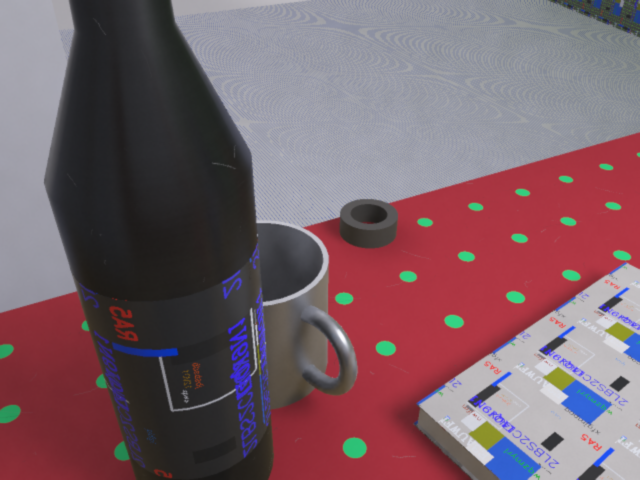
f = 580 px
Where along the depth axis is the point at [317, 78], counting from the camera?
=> Its depth is about 3306 mm.
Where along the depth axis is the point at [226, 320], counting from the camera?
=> Its depth is about 229 mm.
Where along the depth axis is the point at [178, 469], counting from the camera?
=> Its depth is about 268 mm.
